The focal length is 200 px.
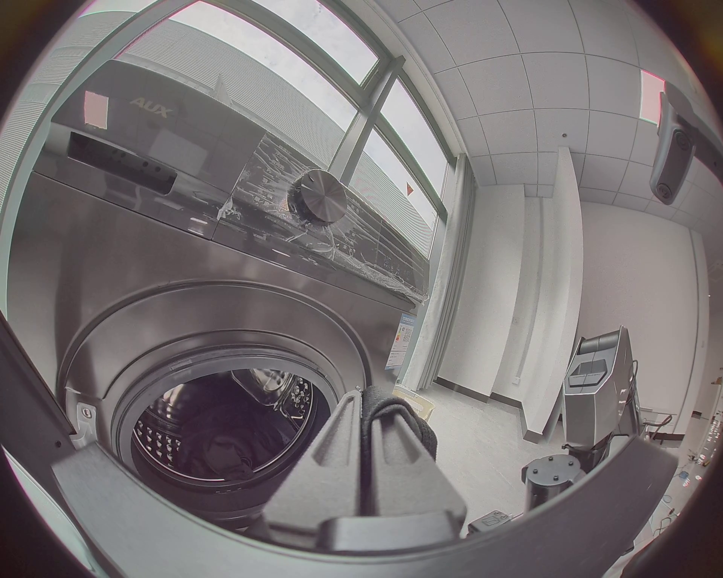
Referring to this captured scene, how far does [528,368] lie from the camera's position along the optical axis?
1.86 metres

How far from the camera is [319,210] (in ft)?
0.61

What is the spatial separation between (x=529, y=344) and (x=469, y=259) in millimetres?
1360

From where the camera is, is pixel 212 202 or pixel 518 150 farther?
pixel 518 150

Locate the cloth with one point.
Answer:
[391, 411]

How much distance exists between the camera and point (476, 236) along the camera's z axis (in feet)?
7.75

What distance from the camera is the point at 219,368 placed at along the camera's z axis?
0.15 m

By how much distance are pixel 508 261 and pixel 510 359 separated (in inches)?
48.64

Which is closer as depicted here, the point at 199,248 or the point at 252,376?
the point at 199,248

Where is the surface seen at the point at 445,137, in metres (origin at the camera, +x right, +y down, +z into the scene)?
(1.013, -1.826, 1.871)

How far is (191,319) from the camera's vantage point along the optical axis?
0.441ft

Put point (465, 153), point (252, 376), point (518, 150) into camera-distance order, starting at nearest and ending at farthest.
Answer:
point (252, 376) < point (518, 150) < point (465, 153)

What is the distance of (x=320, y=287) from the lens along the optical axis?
21.5 centimetres

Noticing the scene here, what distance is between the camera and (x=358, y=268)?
9.56 inches

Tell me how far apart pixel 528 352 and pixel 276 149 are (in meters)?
2.94

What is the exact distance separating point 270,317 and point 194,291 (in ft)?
0.25

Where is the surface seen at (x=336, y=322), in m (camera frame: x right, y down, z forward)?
(-0.032, 0.043, 0.245)

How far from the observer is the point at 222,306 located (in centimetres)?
15.2
